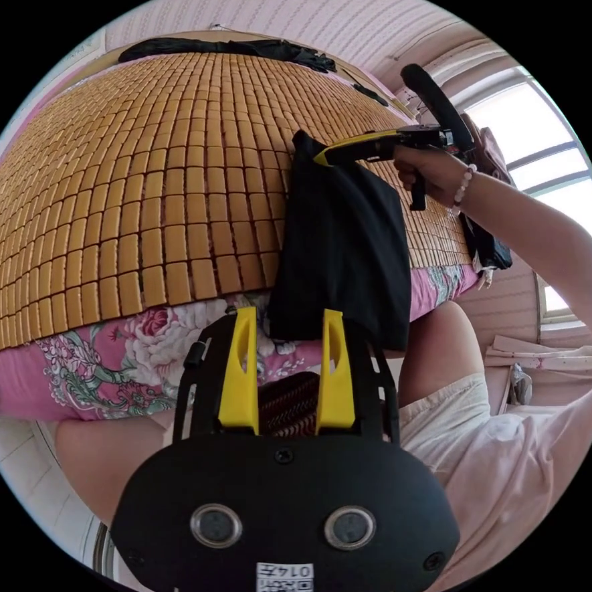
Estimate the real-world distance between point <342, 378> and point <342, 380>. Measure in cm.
approximately 0.1 centimetres
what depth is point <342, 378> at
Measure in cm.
approximately 7.4 centimetres
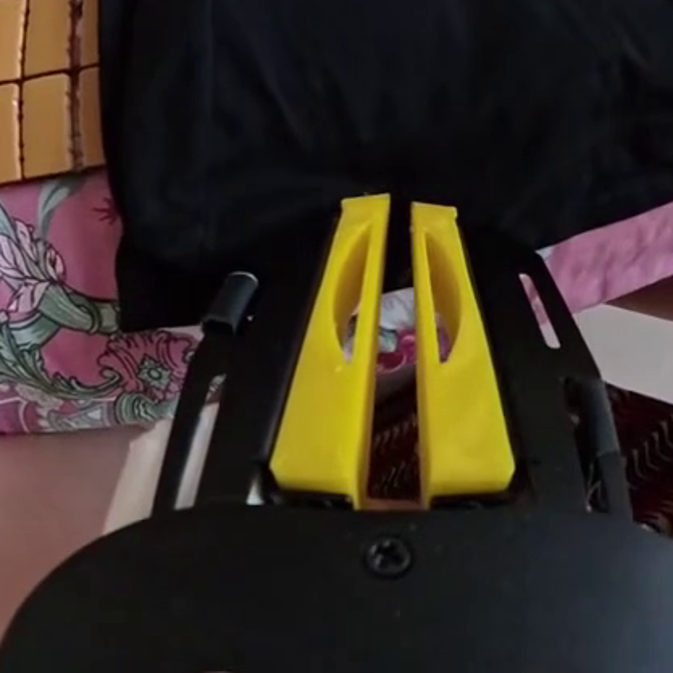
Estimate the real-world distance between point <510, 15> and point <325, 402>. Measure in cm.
approximately 21.0 centimetres
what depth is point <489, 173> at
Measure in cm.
approximately 19.0 centimetres
